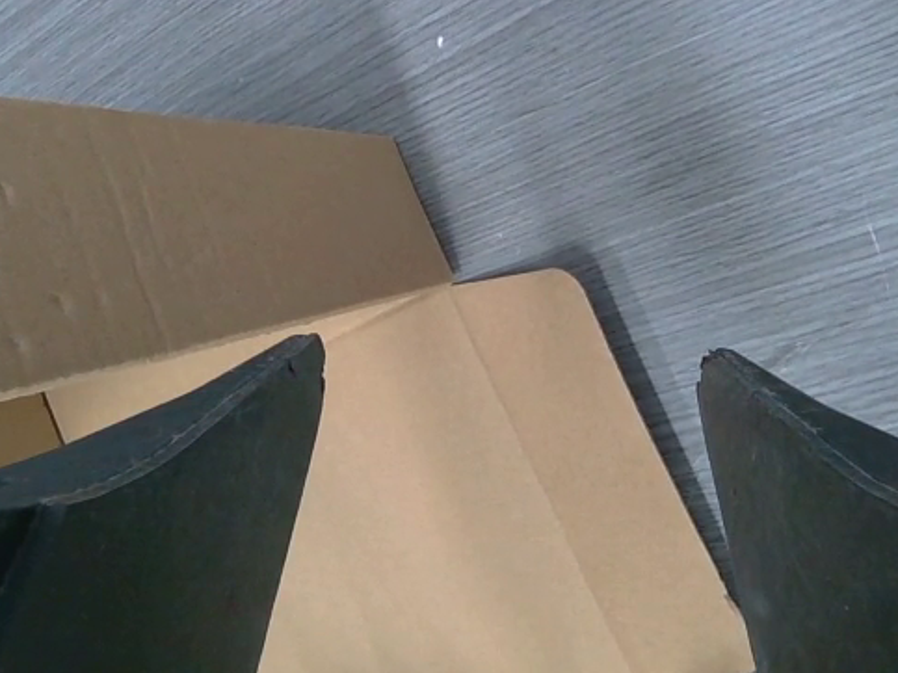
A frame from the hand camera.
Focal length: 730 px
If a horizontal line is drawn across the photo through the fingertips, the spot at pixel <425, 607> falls below it.
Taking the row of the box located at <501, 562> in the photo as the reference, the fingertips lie above it.
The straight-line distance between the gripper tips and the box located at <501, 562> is 18 cm.
